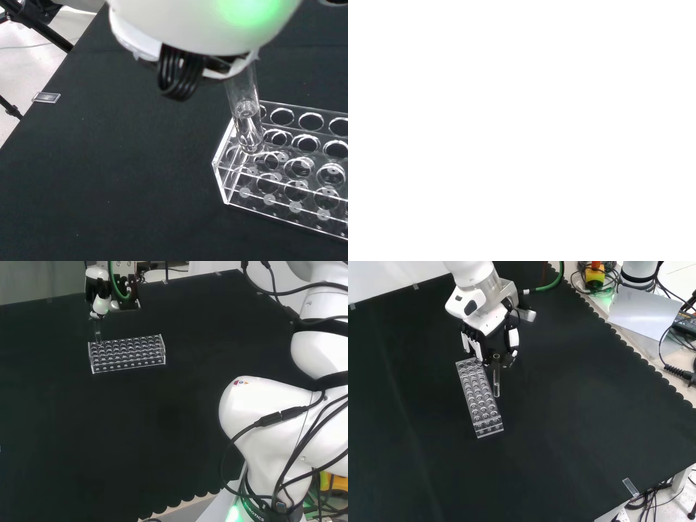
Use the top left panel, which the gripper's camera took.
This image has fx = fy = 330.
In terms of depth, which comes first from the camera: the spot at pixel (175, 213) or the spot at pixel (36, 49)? the spot at pixel (175, 213)
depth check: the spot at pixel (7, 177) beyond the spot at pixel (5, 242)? yes
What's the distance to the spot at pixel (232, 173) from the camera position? about 321 millimeters
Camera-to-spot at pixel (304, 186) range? about 313 millimeters
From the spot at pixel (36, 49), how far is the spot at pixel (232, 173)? about 1880 millimeters
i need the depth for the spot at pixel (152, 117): about 433 millimeters
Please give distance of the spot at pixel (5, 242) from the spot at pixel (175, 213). about 197 millimeters
